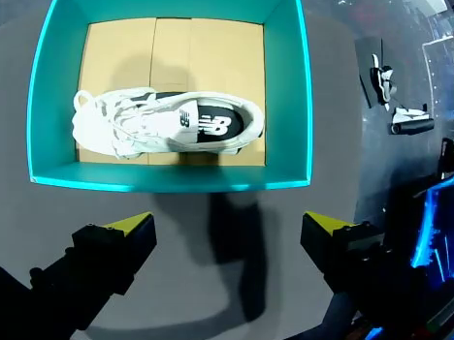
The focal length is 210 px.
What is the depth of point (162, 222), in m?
0.345
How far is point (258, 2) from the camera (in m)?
0.289
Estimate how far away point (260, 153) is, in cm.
37.6
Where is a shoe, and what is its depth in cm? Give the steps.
Position in the image: (125, 123)
Edge pixels: (168, 93), (168, 151)
Span in pixels = 151 - 93 = 58 px
Real span ~ 7.3 cm
Depth = focal length * real span / span in pixels = 210 * 7.3 / 58 = 26.4 cm
